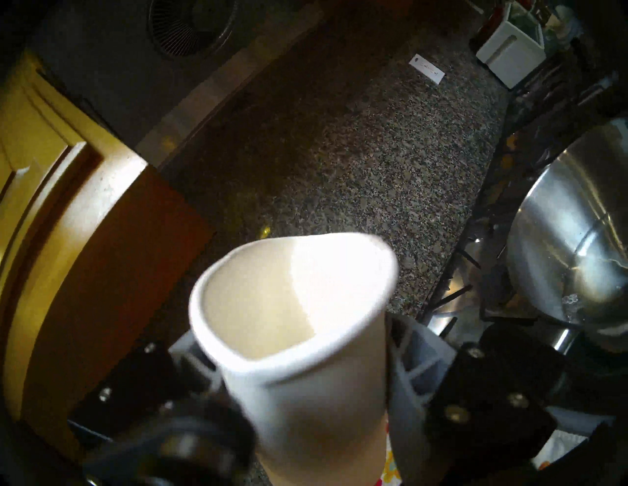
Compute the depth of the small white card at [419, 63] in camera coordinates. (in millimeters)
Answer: 644 mm
